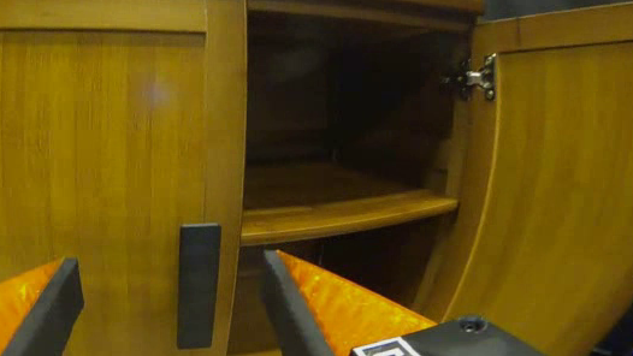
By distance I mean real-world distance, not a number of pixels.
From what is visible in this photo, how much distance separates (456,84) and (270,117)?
0.325 meters

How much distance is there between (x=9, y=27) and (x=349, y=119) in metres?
0.532

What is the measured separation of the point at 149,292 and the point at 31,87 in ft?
0.714

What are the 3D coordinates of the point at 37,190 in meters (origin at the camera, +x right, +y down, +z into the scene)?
(-0.203, 0.022, 0.235)

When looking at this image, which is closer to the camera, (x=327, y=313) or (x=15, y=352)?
(x=15, y=352)

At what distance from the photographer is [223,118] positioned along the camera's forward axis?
28.3cm

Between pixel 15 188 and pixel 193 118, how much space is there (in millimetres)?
154

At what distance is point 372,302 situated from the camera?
12.7 cm

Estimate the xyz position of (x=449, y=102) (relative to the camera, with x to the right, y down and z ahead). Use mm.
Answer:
(162, -87, 433)

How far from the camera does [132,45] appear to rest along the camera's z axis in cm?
23.5

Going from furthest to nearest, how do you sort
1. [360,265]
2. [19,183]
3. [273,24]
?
1. [360,265]
2. [273,24]
3. [19,183]

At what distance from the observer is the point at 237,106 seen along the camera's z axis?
11.24 inches

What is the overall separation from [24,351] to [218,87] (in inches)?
9.58

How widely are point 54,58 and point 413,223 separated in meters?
0.455

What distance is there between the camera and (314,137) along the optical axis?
0.676 metres

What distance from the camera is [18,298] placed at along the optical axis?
9.6 cm

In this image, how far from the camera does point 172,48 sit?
24.9 cm

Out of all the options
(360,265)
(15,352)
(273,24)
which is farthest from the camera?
(360,265)

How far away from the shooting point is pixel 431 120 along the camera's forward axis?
467mm

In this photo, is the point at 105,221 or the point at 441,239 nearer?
the point at 105,221

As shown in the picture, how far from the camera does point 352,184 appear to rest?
1.728 feet

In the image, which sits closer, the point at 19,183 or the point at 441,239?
the point at 19,183

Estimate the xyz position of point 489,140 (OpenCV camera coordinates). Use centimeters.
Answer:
(18.8, -3.1, 38.3)
